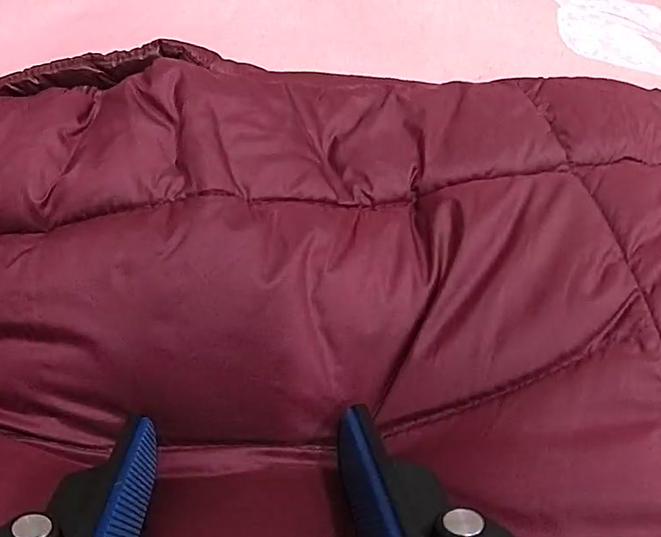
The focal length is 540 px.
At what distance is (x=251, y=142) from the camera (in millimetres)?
145

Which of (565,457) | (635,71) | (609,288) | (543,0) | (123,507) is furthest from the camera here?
(543,0)

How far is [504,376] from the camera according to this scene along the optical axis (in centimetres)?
11.7

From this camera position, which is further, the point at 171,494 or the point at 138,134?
the point at 138,134

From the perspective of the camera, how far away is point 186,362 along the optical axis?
118 mm

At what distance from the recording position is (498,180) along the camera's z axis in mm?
147

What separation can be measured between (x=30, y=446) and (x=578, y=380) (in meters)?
0.133

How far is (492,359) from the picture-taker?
11.9 cm

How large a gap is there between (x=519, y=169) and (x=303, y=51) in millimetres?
218

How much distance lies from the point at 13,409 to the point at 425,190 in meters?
0.125

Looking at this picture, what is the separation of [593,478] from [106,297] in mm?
118

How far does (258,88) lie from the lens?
0.162 meters

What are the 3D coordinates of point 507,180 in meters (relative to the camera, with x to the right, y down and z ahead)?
(0.052, -0.025, 0.147)

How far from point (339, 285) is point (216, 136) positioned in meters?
0.055

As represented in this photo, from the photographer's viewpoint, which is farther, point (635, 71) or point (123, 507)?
point (635, 71)

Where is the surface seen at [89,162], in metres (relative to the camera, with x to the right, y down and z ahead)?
(-0.066, -0.030, 0.137)

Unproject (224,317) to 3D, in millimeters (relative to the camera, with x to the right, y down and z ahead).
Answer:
(-24, 11, 119)

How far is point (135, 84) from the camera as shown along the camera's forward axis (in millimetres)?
153

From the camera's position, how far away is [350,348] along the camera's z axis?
12.2cm

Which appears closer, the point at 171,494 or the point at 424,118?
the point at 171,494

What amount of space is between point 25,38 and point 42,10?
5.6cm

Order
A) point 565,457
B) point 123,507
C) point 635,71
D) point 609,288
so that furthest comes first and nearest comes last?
point 635,71 → point 609,288 → point 565,457 → point 123,507

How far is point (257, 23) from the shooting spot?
0.355 meters
